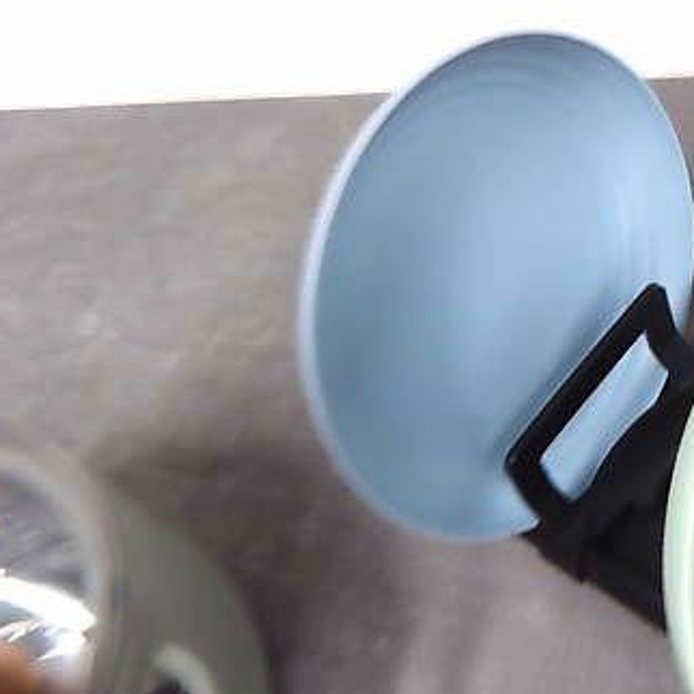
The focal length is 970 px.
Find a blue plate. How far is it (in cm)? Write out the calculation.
Pixel: (509, 201)
Edge pixels: (343, 469), (633, 74)
Size in the image = sqrt((633 - 343)^2 + (469 - 74)^2) = 490 px
True size ≈ 19.5 cm
Distance from the camera = focal length * true size / size in the image = 970 * 19.5 / 490 = 38.6 cm
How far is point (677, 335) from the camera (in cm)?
44.4
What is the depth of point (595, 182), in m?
0.417
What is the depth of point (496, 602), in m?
0.454
